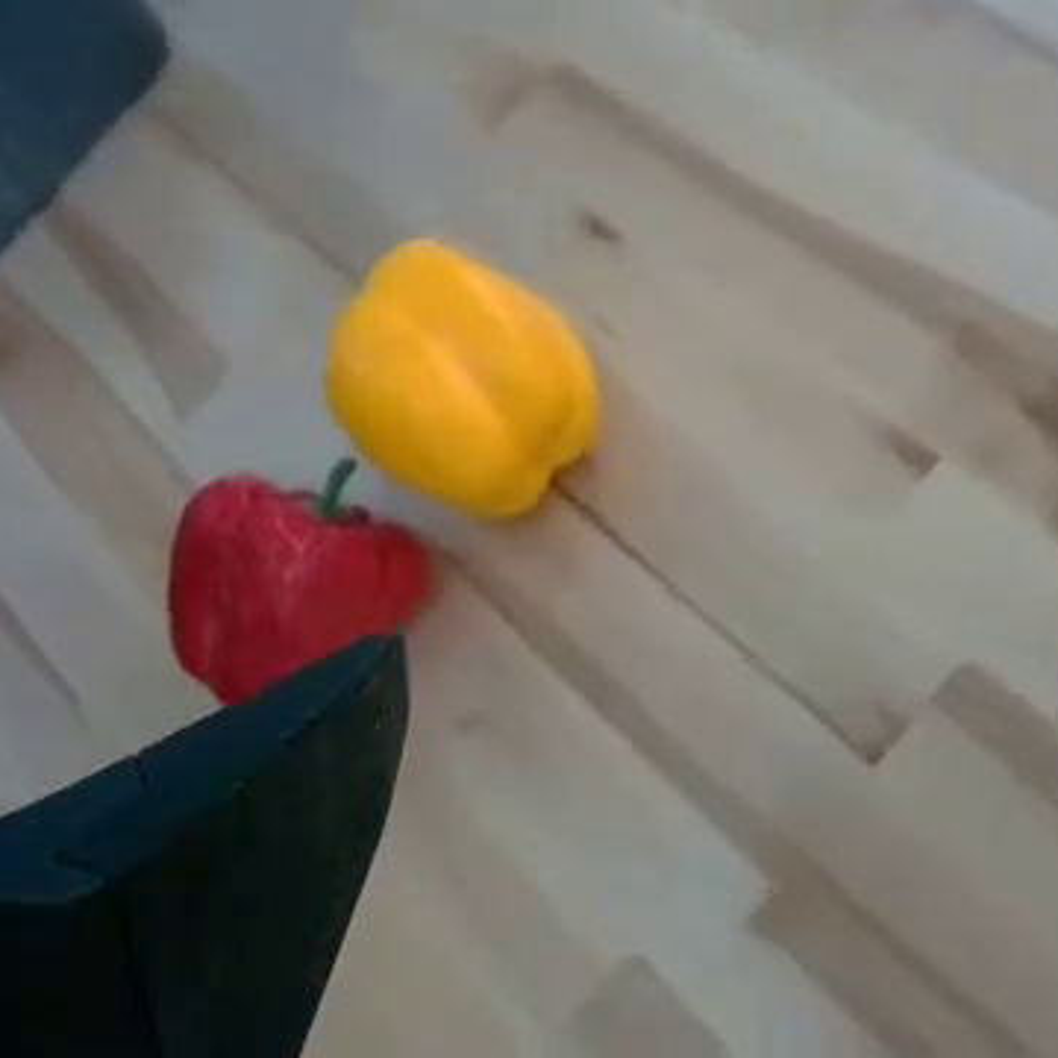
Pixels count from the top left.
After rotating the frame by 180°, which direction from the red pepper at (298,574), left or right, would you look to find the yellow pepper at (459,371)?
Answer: left
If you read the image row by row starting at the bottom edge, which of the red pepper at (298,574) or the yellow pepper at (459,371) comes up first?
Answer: the red pepper
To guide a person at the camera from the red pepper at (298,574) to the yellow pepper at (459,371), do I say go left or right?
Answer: right
